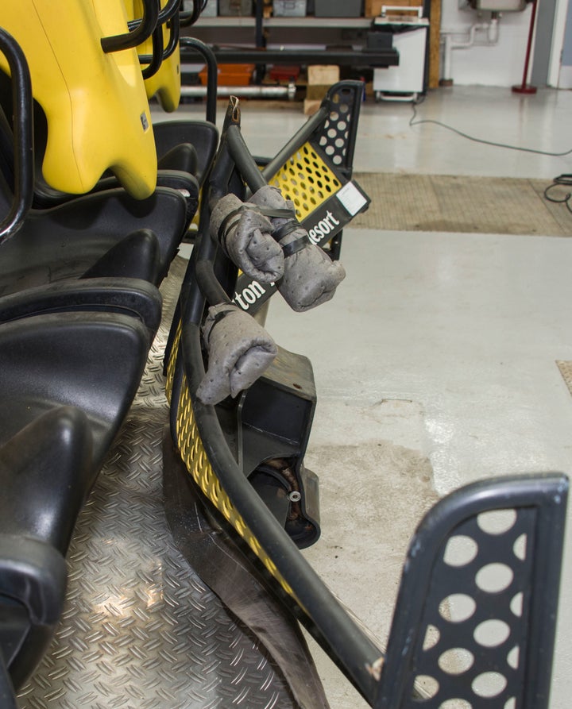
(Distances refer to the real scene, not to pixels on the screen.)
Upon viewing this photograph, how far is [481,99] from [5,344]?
5.57m

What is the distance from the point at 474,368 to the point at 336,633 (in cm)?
163

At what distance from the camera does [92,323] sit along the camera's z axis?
924 mm

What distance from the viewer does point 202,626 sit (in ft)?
3.62

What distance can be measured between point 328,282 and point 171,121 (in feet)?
3.67

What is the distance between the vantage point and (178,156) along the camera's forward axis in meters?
1.71

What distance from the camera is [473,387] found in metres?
2.08

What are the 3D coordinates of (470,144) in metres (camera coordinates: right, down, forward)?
(1.08, -1.23, 4.53)

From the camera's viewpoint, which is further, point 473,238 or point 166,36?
point 473,238

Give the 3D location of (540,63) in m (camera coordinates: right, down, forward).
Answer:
(2.06, -2.35, 6.28)

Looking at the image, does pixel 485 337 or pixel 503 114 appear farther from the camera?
pixel 503 114

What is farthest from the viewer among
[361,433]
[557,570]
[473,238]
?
[473,238]

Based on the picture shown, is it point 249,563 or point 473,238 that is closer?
point 249,563

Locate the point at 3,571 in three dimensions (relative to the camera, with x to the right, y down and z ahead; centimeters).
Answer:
(-20, 15, 55)

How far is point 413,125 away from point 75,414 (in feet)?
15.4

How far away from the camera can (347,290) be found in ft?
8.63

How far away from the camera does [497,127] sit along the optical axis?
4930mm

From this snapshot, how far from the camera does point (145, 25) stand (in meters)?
1.14

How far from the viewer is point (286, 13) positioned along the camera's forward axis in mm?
5680

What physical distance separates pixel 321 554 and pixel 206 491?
23.2 inches

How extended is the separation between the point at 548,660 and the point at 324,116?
1.40 meters

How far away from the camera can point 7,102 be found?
1560 millimetres

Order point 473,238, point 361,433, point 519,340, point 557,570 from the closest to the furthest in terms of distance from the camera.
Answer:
1. point 557,570
2. point 361,433
3. point 519,340
4. point 473,238
